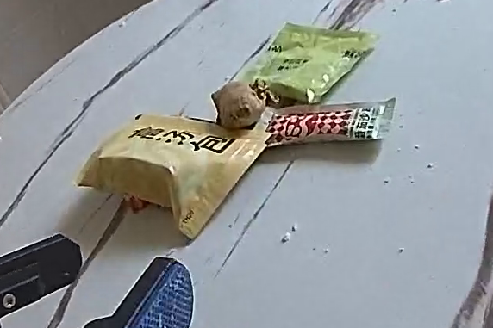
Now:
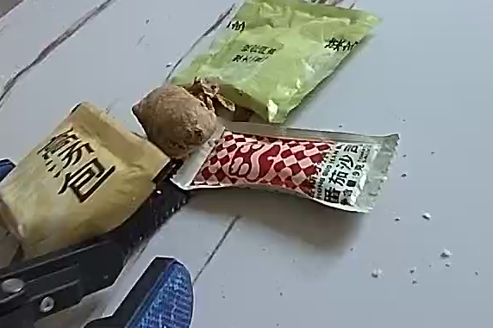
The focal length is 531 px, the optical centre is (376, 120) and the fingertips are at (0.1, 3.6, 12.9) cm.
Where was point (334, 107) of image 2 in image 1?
[351, 90]
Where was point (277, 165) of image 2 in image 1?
[319, 125]
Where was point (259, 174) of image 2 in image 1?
[308, 132]
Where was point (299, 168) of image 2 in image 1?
[334, 124]
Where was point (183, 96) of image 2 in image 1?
[245, 88]
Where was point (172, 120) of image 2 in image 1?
[239, 102]
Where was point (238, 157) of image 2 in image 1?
[290, 125]
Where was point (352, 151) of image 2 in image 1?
[367, 110]
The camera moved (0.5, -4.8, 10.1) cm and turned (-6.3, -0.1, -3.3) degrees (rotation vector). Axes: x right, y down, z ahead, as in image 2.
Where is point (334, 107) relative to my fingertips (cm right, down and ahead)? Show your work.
Same point in image 1: (351, 90)
Lens distortion: small
With the camera's turn undone = (351, 90) rotated by (6.3, 0.1, 3.3) degrees = (355, 29)
Disparity in y = 29 − 107 = -78 px
Pixels from centre = 29 − 120 = -91 px
Depth = (focal length × move down − pixels from centre × move ahead) ÷ disparity = (531 × (-4.8) − (-91) × 10.1) ÷ (-78) = (-2548.8 − (-919.1)) ÷ (-78) = -1629.7 ÷ (-78) = 20.9 cm
Right of the camera = (x − centre x) × depth ÷ focal length = (334 − 376) × 20.9 ÷ 531 = -1.7 cm
Down from the camera = (y − centre y) × depth ÷ focal length = (107 − 120) × 20.9 ÷ 531 = -0.5 cm
Offset = (right, down, depth) − fingertips = (-1.7, -0.5, 20.9) − (0.1, 3.6, 12.9) = (-1.8, -4.1, 8.0) cm
If I closed now, would that point be between the fingertips? no
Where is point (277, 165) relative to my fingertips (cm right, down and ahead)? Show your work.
Same point in image 1: (319, 125)
Lens distortion: small
With the camera's turn undone = (319, 125) rotated by (6.3, 0.1, 3.3) degrees = (321, 63)
Disparity in y = 63 − 165 = -102 px
Pixels from centre = 63 − 120 = -57 px
Depth = (focal length × move down − pixels from centre × move ahead) ÷ disparity = (531 × (-4.8) − (-57) × 10.1) ÷ (-102) = (-2548.8 − (-575.7)) ÷ (-102) = -1973.1 ÷ (-102) = 19.3 cm
Right of the camera = (x − centre x) × depth ÷ focal length = (277 − 376) × 19.3 ÷ 531 = -3.6 cm
Down from the camera = (y − centre y) × depth ÷ focal length = (165 − 120) × 19.3 ÷ 531 = 1.6 cm
Offset = (right, down, depth) − fingertips = (-3.6, 1.6, 19.3) − (0.1, 3.6, 12.9) = (-3.7, -2.0, 6.4) cm
If I closed now, would that point be between the fingertips? no
